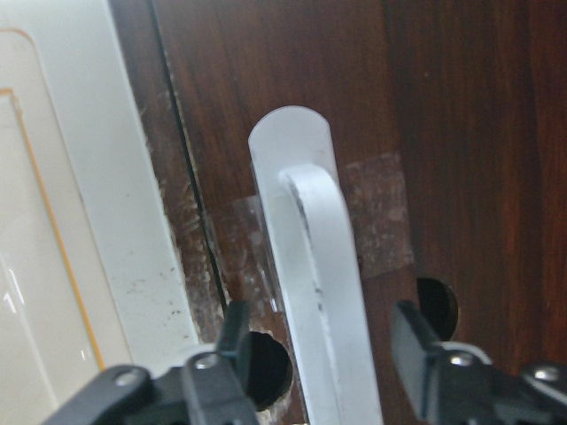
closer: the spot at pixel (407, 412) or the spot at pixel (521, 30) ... The spot at pixel (521, 30).
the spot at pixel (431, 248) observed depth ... 18 centimetres.
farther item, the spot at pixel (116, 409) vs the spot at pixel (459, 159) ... The spot at pixel (459, 159).
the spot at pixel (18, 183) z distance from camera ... 15 centimetres.
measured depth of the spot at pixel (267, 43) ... 15 centimetres.
